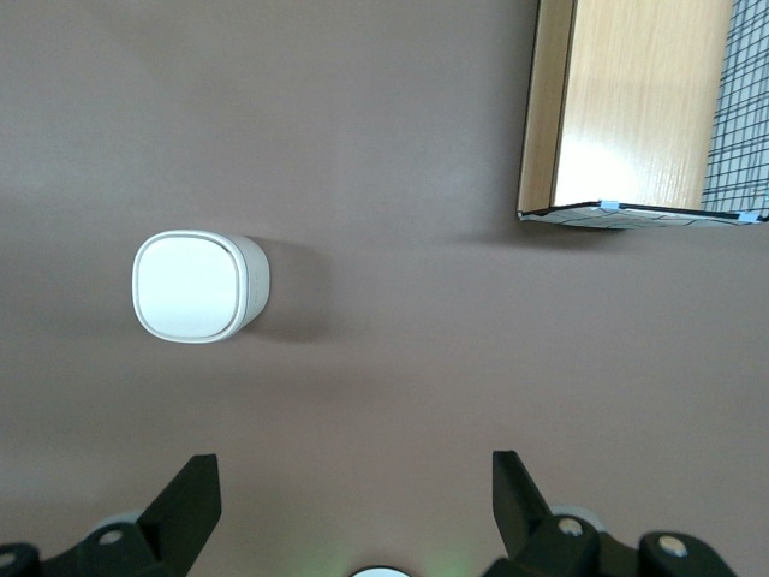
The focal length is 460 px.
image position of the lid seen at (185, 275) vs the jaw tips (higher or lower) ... higher
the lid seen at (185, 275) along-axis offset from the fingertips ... 372 mm
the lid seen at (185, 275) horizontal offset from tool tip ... 223 mm left
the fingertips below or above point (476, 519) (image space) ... above
